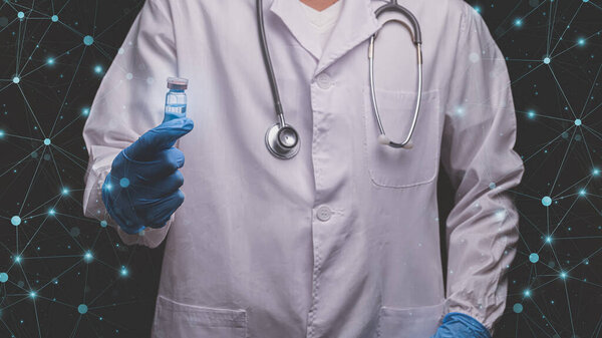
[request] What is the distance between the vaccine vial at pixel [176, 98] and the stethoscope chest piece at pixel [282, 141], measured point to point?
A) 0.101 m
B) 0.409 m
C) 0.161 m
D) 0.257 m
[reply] C
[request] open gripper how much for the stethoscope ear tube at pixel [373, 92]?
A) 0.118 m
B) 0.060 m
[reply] B
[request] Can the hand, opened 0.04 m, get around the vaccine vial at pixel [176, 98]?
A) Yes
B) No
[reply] A
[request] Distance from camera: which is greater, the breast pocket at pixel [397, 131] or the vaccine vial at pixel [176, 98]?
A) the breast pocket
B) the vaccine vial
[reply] A
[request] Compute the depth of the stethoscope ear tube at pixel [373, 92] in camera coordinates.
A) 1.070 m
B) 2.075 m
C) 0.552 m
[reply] A
